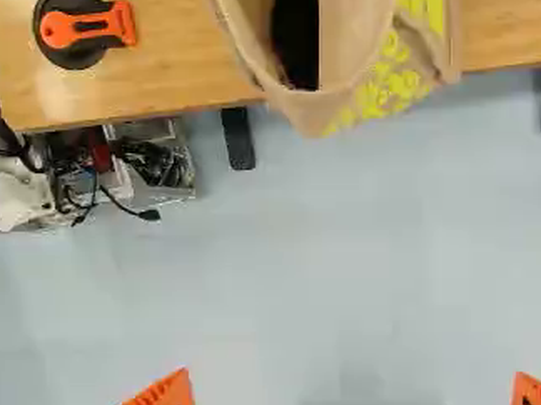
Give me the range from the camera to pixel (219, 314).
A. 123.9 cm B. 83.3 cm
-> A
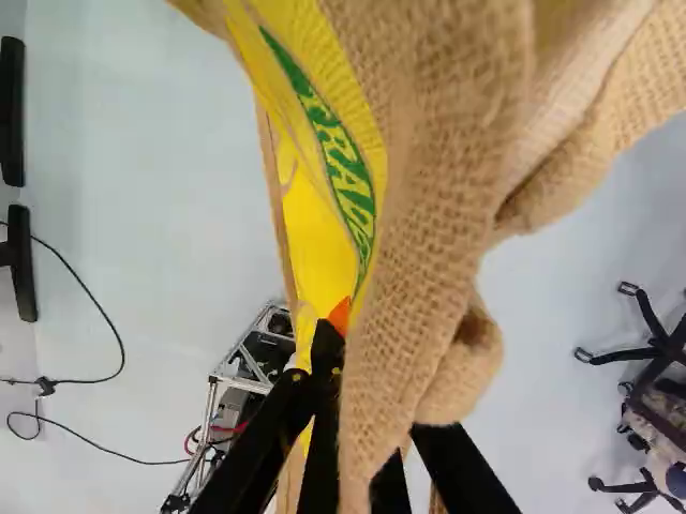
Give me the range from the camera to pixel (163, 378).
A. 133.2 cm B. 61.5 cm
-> A
